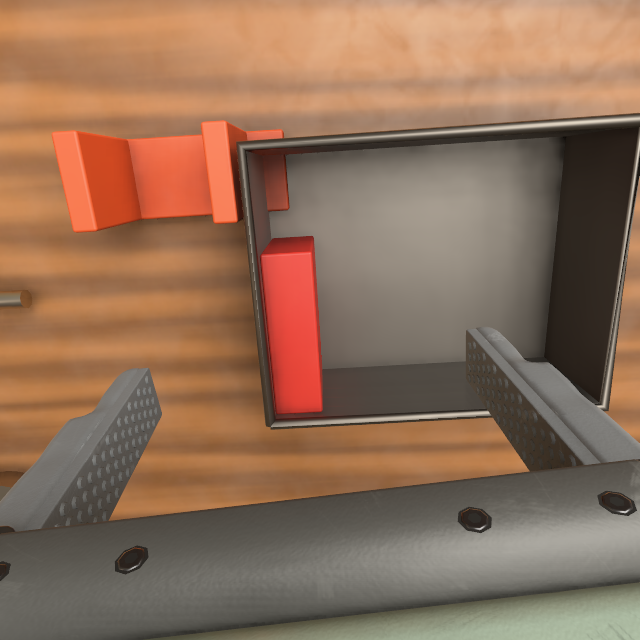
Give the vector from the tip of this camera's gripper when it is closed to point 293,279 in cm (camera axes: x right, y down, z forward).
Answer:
(-1.4, -4.6, 14.2)

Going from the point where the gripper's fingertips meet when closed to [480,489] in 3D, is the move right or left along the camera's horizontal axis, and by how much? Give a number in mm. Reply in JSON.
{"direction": "right", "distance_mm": 29}

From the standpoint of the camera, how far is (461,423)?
433mm

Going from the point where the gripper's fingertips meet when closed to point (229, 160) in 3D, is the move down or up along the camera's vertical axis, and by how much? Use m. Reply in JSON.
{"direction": "up", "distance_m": 0.116}

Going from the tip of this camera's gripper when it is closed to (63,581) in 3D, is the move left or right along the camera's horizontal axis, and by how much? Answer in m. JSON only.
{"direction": "left", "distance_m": 0.033}

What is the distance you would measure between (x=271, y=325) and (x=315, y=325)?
31 mm

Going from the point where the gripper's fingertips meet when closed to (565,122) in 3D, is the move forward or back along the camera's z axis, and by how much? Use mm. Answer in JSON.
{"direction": "forward", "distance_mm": 103}

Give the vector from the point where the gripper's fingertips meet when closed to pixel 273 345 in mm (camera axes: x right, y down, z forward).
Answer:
(-29, -1, 157)

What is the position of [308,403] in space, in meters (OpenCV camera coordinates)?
(-0.008, 0.061, 0.334)

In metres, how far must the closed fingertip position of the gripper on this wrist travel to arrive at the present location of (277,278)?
0.152

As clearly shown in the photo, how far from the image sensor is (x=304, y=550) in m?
0.065

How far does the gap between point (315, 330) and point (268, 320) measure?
33 mm

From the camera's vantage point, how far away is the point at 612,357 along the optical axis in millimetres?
312

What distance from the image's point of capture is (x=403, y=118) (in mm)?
351

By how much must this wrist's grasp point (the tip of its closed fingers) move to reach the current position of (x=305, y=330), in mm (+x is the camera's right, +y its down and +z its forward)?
(-7, -12, 154)

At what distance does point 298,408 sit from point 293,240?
12.9cm

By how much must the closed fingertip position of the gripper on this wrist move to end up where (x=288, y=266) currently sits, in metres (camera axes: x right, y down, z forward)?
(-0.018, -0.054, 0.140)

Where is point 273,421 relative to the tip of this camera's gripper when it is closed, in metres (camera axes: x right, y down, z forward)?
(-0.030, 0.054, 0.165)

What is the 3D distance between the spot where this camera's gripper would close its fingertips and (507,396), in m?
0.066

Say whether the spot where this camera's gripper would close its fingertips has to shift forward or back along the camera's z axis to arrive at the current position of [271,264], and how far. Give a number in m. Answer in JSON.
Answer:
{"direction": "forward", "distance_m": 0.139}
